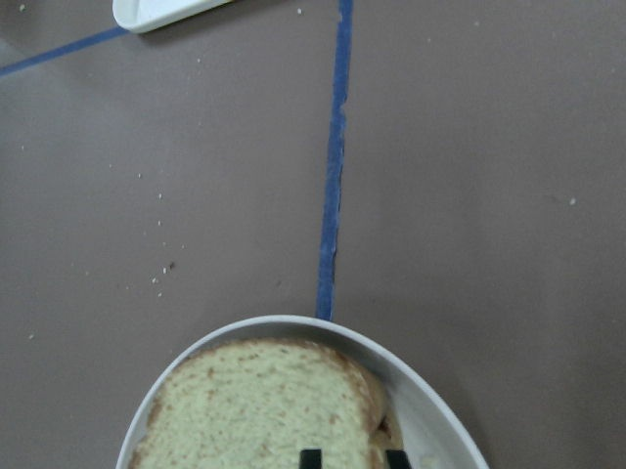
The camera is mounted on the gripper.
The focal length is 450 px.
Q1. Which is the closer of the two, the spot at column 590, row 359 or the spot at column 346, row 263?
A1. The spot at column 590, row 359.

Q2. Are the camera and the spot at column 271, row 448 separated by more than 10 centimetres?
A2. Yep.

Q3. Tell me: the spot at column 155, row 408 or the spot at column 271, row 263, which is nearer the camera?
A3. The spot at column 155, row 408.

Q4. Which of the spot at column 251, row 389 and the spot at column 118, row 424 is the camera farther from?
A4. The spot at column 118, row 424.

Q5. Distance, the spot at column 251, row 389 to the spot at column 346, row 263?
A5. 8.0 centimetres.

